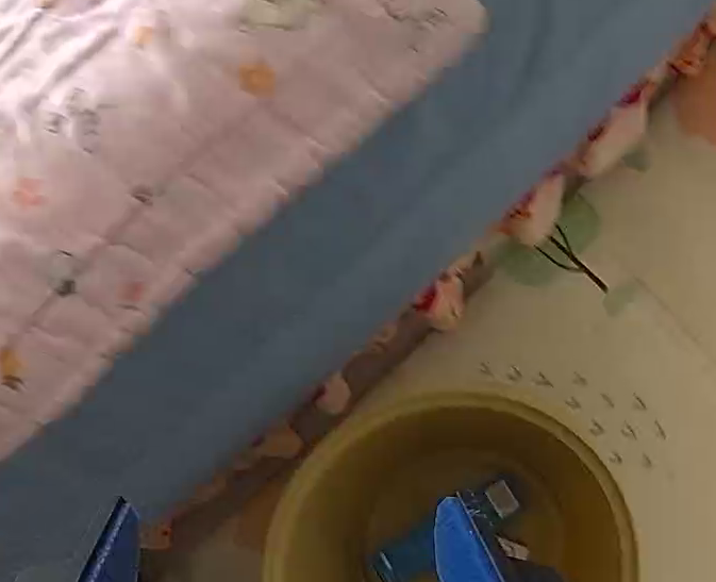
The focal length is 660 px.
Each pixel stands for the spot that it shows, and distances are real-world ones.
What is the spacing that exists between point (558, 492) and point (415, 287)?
0.29 metres

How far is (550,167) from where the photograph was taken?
53.7 centimetres

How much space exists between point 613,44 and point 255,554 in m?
0.67

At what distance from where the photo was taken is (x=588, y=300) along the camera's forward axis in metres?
0.74

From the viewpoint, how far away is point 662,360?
0.70 m

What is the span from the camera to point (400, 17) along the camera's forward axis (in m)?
0.30

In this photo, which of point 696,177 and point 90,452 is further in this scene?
point 696,177

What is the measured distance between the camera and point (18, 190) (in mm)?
292

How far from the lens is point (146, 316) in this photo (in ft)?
1.01

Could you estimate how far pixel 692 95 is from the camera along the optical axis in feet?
2.57

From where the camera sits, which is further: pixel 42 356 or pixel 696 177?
pixel 696 177

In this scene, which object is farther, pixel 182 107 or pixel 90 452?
pixel 90 452

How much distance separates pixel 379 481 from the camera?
0.69 m

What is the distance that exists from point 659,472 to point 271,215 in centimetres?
58.1

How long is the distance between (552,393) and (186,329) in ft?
1.62

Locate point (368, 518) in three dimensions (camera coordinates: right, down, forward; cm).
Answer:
(1.5, 25.1, 69.3)

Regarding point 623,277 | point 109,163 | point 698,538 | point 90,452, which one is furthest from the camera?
point 623,277

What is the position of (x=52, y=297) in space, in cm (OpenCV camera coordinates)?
(-14.8, 0.1, 29.5)

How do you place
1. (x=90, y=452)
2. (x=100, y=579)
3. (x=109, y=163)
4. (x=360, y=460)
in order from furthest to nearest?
(x=360, y=460), (x=90, y=452), (x=109, y=163), (x=100, y=579)

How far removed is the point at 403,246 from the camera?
468 millimetres

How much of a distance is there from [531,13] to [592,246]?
454 mm

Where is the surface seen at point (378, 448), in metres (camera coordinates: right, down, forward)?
(0.019, 0.141, 0.575)

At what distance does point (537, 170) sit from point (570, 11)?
16.3cm
